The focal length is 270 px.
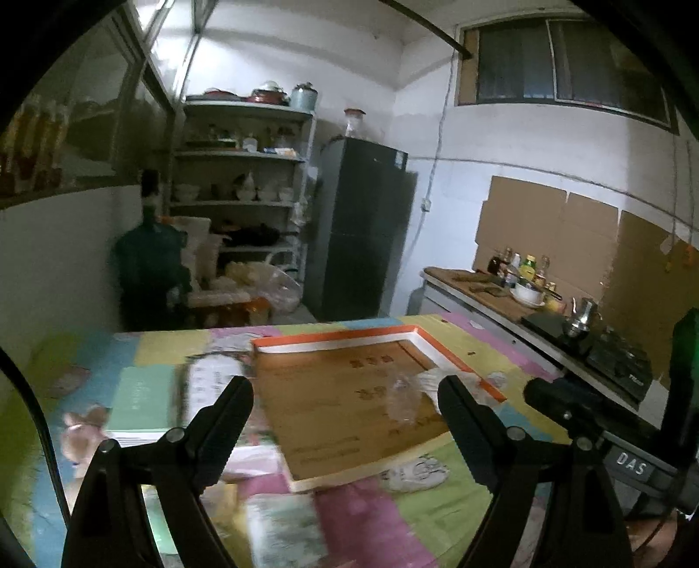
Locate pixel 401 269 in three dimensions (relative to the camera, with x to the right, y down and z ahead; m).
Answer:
(0.483, -0.316, 2.329)

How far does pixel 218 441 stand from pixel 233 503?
17.1 cm

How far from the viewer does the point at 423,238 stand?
206.7 centimetres

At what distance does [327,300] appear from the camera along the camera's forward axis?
2.116 metres

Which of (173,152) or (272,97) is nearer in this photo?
(173,152)

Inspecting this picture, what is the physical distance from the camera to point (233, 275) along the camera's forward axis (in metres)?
1.311

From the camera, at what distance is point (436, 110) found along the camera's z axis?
1.692 m

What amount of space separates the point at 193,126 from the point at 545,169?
242.3 centimetres

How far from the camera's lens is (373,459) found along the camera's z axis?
0.799 feet

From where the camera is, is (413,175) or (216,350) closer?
(216,350)

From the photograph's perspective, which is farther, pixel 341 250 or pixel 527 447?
pixel 341 250

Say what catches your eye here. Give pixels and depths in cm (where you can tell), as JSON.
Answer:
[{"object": "green booklet", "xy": [140, 402], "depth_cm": 17.5}, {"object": "bag", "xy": [404, 400]}, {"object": "cloth", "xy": [430, 376], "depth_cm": 36.2}, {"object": "pinkish plush toy", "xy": [83, 437]}, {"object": "shallow cardboard tray", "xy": [337, 339], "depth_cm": 42.2}]

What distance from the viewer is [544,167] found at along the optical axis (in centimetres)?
108.1

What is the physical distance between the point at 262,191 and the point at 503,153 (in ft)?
5.468

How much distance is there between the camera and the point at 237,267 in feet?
4.503

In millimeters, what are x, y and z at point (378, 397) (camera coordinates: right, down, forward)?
(41, 121, 336)

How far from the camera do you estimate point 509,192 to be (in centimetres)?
131.5

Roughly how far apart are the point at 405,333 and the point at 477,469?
41.9cm
